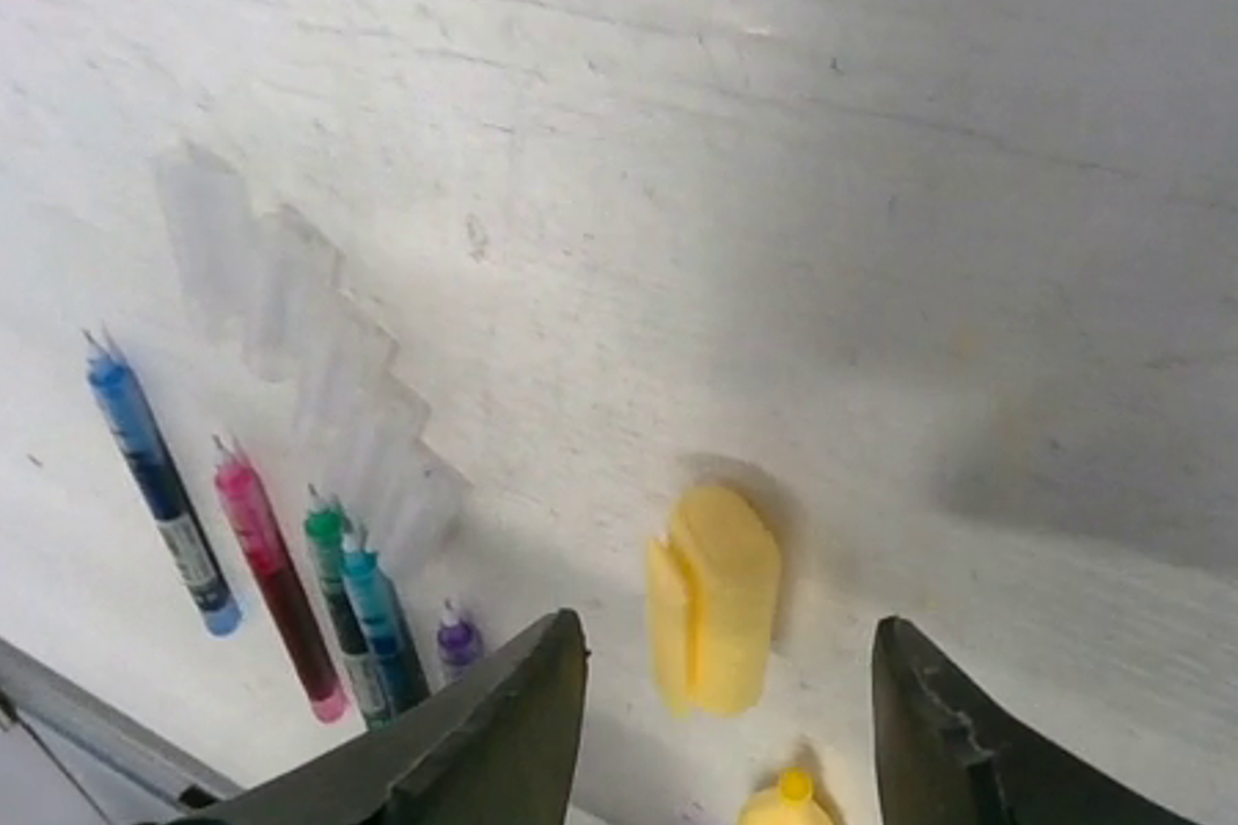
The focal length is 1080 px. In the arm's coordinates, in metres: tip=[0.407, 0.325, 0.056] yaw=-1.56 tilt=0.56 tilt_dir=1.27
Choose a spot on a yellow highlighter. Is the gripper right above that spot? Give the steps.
Yellow highlighter: at (719, 562)
Spot straight below the gripper: (844, 504)
Offset right in the picture: about -0.015 m
Offset up in the picture: about -0.009 m
Picture right, in the arm's axes = (cos(yaw), sin(yaw)) = (cos(-1.56), sin(-1.56)) = (0.011, -1.000)
Picture up, in the arm's axes = (-sin(yaw), cos(yaw)) = (1.000, 0.011)
Move = offset right * picture right + offset up * picture up = -0.015 * (0.011, -1.000) + (-0.009) * (1.000, 0.011) = (-0.009, 0.015) m
Goal = tip + move = (0.407, 0.325) + (-0.009, 0.015) = (0.398, 0.340) m
Distance to move = sqrt((-0.009)^2 + 0.015^2) = 0.017 m
Lined up (within 0.02 m)? 0.017 < 0.02, so yes
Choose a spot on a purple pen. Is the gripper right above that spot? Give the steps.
Purple pen: at (455, 639)
Spot straight below the gripper: (844, 504)
Offset right in the picture: about -0.101 m
Offset up in the picture: about -0.085 m
Picture right, in the arm's axes = (cos(yaw), sin(yaw)) = (cos(-1.56), sin(-1.56)) = (0.011, -1.000)
Picture up, in the arm's axes = (-sin(yaw), cos(yaw)) = (1.000, 0.011)
Move = offset right * picture right + offset up * picture up = -0.101 * (0.011, -1.000) + (-0.085) * (1.000, 0.011) = (-0.086, 0.100) m
Goal = tip + move = (0.407, 0.325) + (-0.086, 0.100) = (0.321, 0.425) m
Distance to move = sqrt((-0.086)^2 + 0.100^2) = 0.132 m
Lined up (within 0.02 m)? 0.132 >= 0.02, so no
